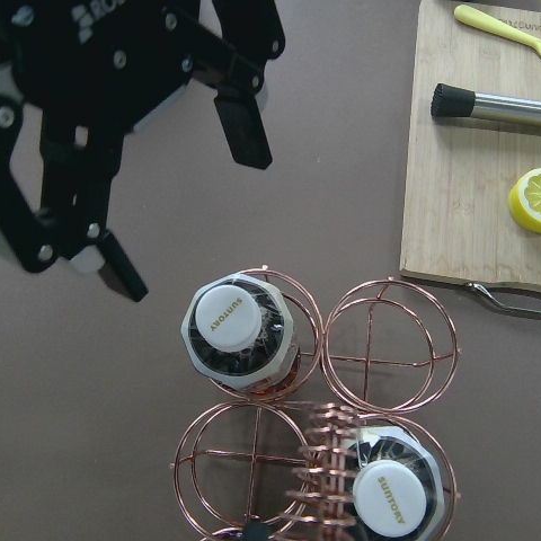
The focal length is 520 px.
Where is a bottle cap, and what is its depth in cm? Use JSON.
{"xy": [227, 312], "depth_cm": 28.2}
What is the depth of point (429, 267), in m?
0.478
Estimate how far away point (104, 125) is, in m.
0.172
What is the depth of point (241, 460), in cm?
43.6
